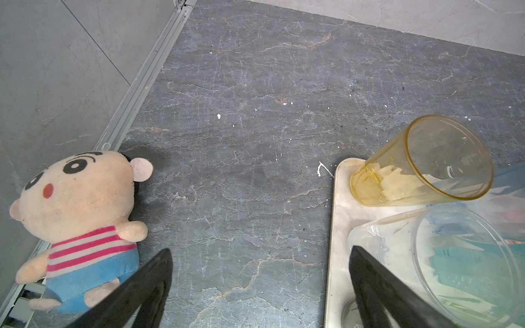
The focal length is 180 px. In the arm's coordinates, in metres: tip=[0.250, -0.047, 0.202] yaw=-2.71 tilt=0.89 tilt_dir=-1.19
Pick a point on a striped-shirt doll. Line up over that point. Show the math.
Striped-shirt doll: at (79, 216)
Where the gripper would land: (254, 250)
Error right in the image ≈ -0.193 m
Error up in the image ≈ 0.034 m
Image right, in the arm's axes = (cos(yaw), sin(yaw)) = (cos(-2.71), sin(-2.71)) = (-0.908, -0.418)
Image up, in the arm's axes = (-sin(yaw), cos(yaw)) = (0.418, -0.908)
Move = error right · image right + error up · image up = -0.193 · (-0.908, -0.418) + 0.034 · (0.418, -0.908) = (0.189, 0.050) m
Target = tip + move = (0.250, -0.047) + (0.189, 0.050) = (0.439, 0.003) m
Length of the move = √(0.189² + 0.050²) = 0.196 m
Already lined up (within 0.02 m)? 0.196 ≥ 0.02, so no
